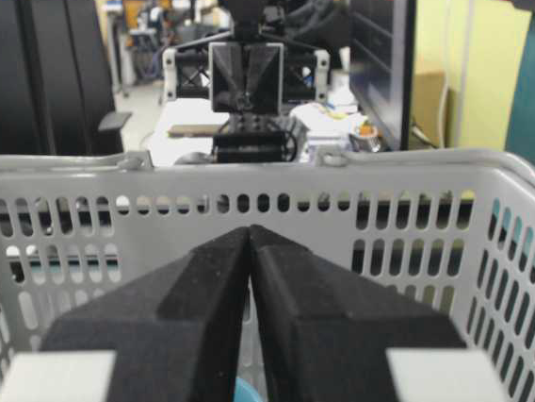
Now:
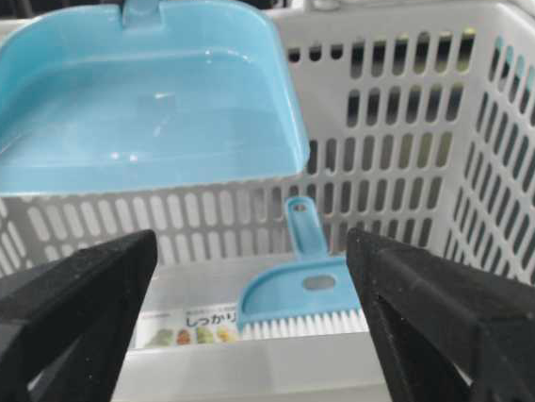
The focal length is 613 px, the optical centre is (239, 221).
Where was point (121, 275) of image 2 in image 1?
on the gripper
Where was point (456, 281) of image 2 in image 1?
on the gripper
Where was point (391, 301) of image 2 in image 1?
on the gripper
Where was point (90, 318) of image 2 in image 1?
on the gripper
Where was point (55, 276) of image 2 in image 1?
on the gripper
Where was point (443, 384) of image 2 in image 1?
on the gripper
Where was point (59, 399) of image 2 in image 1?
on the gripper
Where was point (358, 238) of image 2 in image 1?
moved
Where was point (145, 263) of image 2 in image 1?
moved
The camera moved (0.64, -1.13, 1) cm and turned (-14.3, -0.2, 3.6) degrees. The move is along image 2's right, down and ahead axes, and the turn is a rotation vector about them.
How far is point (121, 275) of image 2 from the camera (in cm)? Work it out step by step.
In image 1: it moves with the camera, so can't triangulate
Estimated depth ≈ 13.4 cm
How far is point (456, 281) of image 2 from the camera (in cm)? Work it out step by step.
In image 1: it moves with the camera, so can't triangulate
Estimated depth ≈ 10.4 cm
